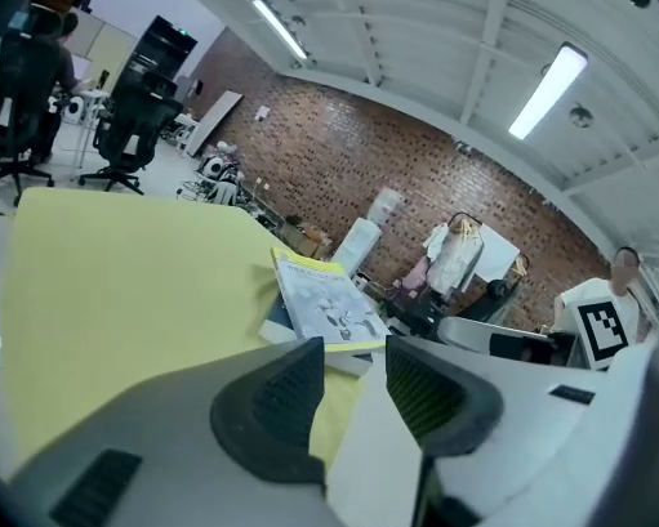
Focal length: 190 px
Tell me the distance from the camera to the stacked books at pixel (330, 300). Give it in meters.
Close to 0.37 metres.
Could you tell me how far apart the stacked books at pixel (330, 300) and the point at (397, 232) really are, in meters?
Somewhere around 2.28 metres.
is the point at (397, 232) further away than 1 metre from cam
Yes
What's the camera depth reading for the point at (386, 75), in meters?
That's 2.14 metres.
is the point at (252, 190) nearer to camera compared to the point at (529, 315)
No
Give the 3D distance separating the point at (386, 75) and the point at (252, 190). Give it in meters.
The distance is about 2.99 metres.
